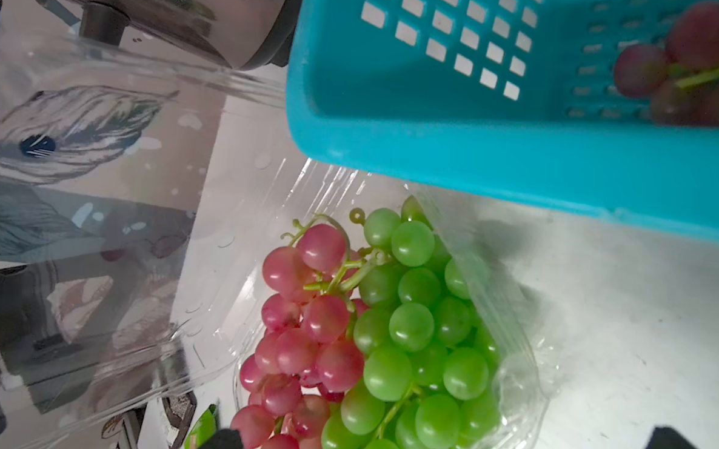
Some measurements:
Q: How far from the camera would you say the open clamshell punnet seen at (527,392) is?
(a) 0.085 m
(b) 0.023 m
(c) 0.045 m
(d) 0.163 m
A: d
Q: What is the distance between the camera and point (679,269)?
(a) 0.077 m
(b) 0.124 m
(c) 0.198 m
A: b
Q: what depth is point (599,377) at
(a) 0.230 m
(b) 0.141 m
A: b
